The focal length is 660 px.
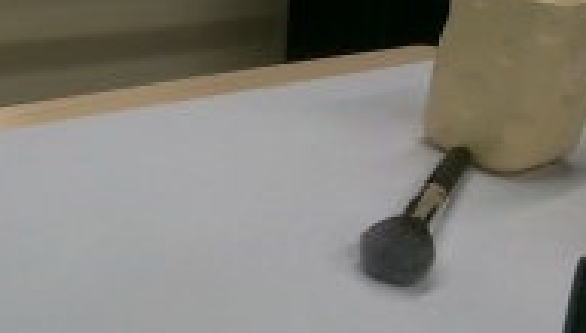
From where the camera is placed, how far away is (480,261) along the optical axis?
1.153 feet

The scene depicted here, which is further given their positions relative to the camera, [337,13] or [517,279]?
[337,13]

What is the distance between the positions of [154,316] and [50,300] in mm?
47

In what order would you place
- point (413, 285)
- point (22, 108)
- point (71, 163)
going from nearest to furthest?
point (413, 285) < point (71, 163) < point (22, 108)

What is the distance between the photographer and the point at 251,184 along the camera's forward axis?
399mm

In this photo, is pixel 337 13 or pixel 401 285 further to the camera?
pixel 337 13

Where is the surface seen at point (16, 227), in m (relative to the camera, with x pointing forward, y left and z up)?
(0.323, 0.142, -0.031)

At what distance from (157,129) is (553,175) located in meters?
0.262

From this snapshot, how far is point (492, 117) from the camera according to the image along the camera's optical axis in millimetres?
440

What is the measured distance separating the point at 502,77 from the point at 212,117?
19.3cm

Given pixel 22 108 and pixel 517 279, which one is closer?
pixel 517 279

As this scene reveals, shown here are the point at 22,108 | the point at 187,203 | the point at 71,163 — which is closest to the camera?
the point at 187,203

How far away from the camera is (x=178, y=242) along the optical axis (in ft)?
1.081

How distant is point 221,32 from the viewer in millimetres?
1877

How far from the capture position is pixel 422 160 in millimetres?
462

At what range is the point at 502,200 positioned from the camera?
1.382ft

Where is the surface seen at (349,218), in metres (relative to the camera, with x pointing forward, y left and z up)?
(0.376, -0.030, -0.029)

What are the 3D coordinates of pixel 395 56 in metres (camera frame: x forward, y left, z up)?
(0.763, -0.106, 0.116)

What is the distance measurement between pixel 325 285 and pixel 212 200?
0.095 meters

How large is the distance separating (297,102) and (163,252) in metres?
0.249

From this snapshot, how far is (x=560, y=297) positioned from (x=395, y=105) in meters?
0.256

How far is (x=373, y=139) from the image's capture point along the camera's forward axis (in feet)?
1.596

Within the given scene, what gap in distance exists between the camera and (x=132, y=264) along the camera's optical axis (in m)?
0.307
